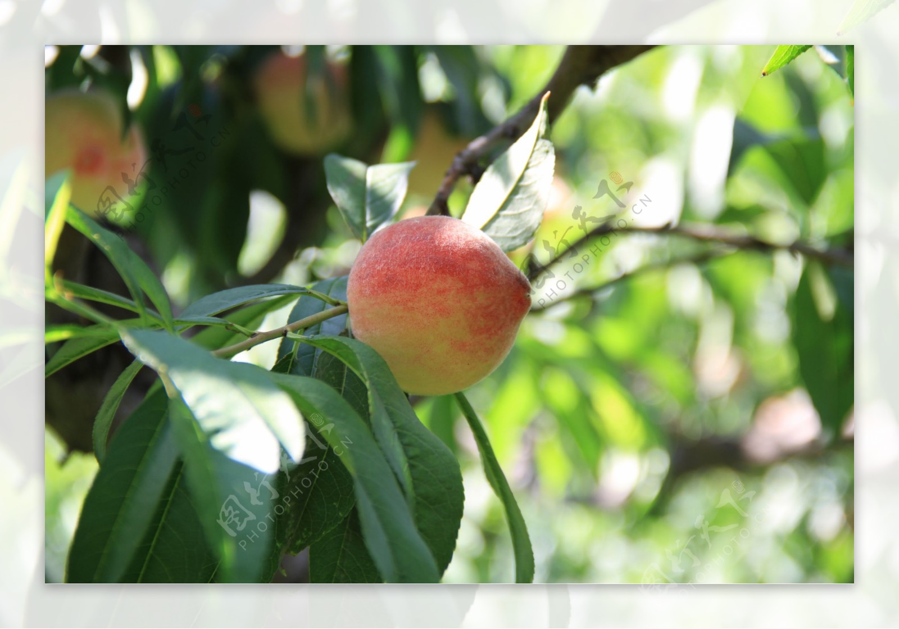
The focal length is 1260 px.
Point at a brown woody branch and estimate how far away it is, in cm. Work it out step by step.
Location: (705, 238)
Endpoints: (533, 267), (852, 254)
Size in the image = √((852 - 533)² + (267 - 254)²) = 319 px
Real size ≈ 17.1 cm
Distance from the camera = focal length × real size / size in the image = 1260 × 17.1 / 319 = 67.5 cm
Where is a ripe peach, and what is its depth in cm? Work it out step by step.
Location: (437, 302)
Endpoints: (371, 238), (498, 363)
Size in the image = √((498 - 371)² + (363 - 238)²) = 178 px
Real size ≈ 6.7 cm
Distance from the camera = focal length × real size / size in the image = 1260 × 6.7 / 178 = 47.4 cm
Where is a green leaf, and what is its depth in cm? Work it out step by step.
Location: (408, 447)
Endpoints: (345, 338), (455, 546)
Size in the image = √((455 - 345)² + (546 - 338)²) = 235 px
Real size ≈ 8.5 cm
Distance from the camera = focal length × real size / size in the image = 1260 × 8.5 / 235 = 45.6 cm
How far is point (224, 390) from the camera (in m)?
0.416
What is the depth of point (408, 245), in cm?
47.0
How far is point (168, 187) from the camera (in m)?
0.719
